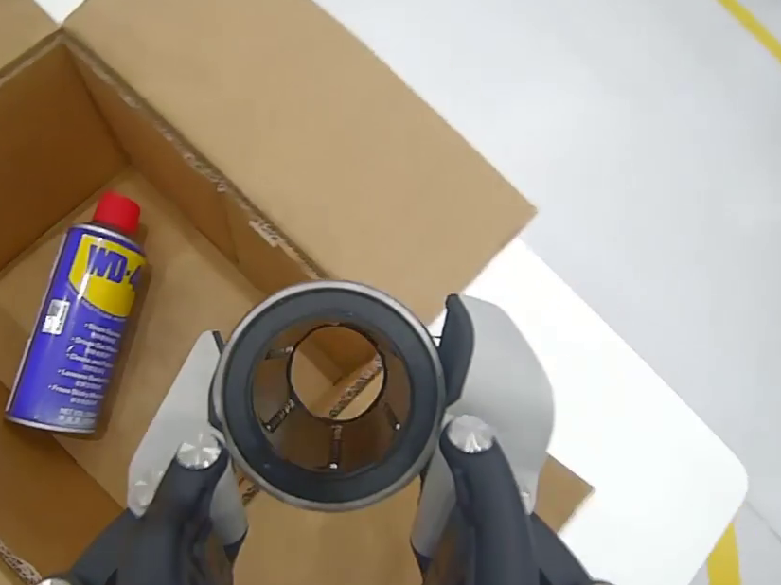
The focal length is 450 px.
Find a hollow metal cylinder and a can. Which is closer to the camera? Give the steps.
Hollow metal cylinder: at (310, 451), depth ~ 11.0 cm
Can: at (71, 354), depth ~ 33.8 cm
Comparison: 11.0 < 33.8
Answer: hollow metal cylinder
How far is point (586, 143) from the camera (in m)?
1.295
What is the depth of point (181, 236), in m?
0.423
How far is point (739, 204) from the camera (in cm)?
132.3
